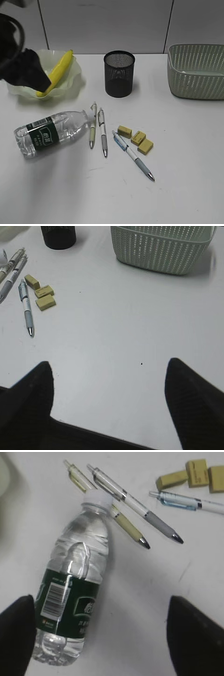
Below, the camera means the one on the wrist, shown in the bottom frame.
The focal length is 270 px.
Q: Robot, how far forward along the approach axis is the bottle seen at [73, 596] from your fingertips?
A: 115 mm
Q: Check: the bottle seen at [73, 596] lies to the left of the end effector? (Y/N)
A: Y
